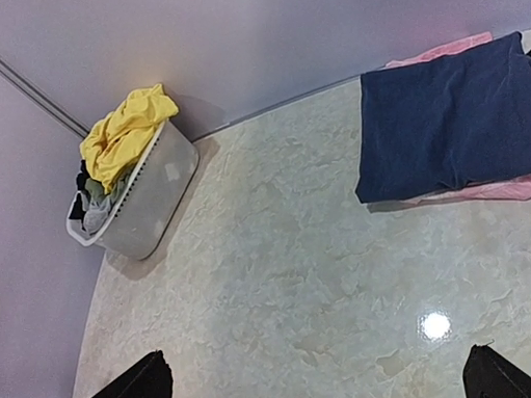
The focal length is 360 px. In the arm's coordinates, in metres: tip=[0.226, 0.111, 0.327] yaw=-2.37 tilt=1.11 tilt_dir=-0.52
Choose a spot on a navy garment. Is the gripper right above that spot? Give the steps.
Navy garment: pixel (450, 122)
Where the gripper would land: (460, 386)
Gap right in the picture ≈ 0.061 m (measured parallel to the ground, though from here the point appears left of the landing spot)
Gap up in the picture ≈ 0.320 m
Picture right, in the arm's axes = (cos(yaw), sin(yaw)) = (cos(-2.37), sin(-2.37)) = (-0.717, -0.697)
Picture up, in the arm's axes = (-sin(yaw), cos(yaw)) = (0.697, -0.717)
Move = gap right · picture right + gap up · picture up = 0.061 · (-0.717, -0.697) + 0.320 · (0.697, -0.717) = (0.179, -0.272) m
Goal = tip + move = (0.226, 0.111) + (0.179, -0.272) = (0.405, -0.161) m
Length of the move = √(0.179² + (-0.272)²) = 0.326 m
Lined up (within 0.02 m)? 0.326 ≥ 0.02, so no
